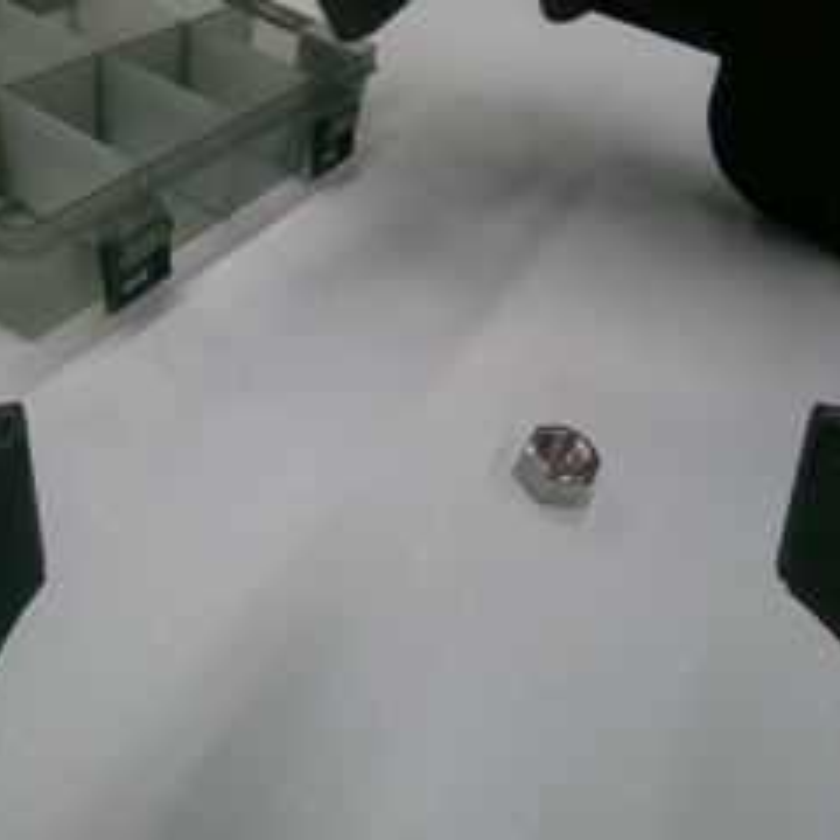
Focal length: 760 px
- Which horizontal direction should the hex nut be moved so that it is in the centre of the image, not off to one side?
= left
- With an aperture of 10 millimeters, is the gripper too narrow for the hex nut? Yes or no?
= yes
